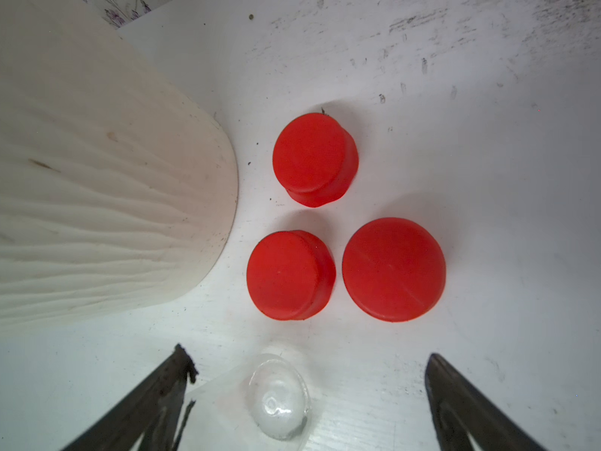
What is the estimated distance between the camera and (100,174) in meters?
0.139

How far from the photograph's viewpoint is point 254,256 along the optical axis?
0.209 metres

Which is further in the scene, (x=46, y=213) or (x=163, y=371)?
(x=46, y=213)

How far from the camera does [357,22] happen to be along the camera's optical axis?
0.775 ft

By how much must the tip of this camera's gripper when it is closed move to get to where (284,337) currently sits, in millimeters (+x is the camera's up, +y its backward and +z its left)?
(-40, -125, 16)

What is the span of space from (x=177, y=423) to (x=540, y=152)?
245mm

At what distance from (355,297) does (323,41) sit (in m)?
0.228

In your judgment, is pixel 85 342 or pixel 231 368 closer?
pixel 231 368

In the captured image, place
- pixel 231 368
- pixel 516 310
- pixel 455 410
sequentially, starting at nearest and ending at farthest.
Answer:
pixel 455 410 → pixel 516 310 → pixel 231 368

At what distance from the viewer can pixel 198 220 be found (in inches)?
8.45

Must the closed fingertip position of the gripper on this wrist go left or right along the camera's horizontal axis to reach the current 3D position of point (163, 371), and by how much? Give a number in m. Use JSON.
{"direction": "left", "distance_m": 0.046}

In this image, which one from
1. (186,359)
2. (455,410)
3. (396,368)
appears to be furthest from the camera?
(396,368)

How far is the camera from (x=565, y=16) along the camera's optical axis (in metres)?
0.172

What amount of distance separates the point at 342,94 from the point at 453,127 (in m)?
0.098

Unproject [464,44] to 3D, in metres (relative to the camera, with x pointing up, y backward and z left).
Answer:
(0.133, -0.196, -0.129)

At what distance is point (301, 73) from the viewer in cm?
25.3

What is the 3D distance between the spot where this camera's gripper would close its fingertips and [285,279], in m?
0.100

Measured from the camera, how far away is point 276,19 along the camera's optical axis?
0.908 feet

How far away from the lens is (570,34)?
170mm

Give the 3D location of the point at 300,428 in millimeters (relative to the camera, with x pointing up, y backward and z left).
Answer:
(-152, -204, 0)

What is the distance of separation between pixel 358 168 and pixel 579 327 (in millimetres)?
169

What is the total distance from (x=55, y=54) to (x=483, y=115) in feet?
0.851

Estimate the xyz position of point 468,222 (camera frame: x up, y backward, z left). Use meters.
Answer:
(0.002, -0.178, -0.120)

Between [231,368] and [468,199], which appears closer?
[468,199]

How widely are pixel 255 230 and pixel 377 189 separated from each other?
118 mm

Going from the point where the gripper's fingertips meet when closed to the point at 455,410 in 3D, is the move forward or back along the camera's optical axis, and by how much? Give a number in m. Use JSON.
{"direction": "back", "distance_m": 0.022}

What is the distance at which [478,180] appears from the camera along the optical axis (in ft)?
0.588
